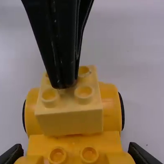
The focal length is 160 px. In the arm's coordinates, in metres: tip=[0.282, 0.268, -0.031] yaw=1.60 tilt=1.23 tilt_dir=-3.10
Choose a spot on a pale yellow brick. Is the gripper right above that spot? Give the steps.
Pale yellow brick: pixel (70, 120)
Going straight down, the gripper lands at: (75, 152)
Gap right in the picture ≈ -0.001 m
Gap up in the picture ≈ 0.006 m
Picture right, in the arm's axes = (cos(yaw), sin(yaw)) = (cos(1.60), sin(1.60)) = (-0.029, 1.000)
Picture up, in the arm's axes = (-sin(yaw), cos(yaw)) = (-1.000, -0.029)
Move = gap right × picture right + gap up × picture up = -0.001 × (-0.029, 1.000) + 0.006 × (-1.000, -0.029) = (-0.006, -0.001) m
New position = tip + move = (0.282, 0.268) + (-0.006, -0.001) = (0.276, 0.267) m
Length of the move = √((-0.006)² + (-0.001)²) = 0.006 m
Lined up (within 0.02 m)? 0.006 < 0.02, so yes
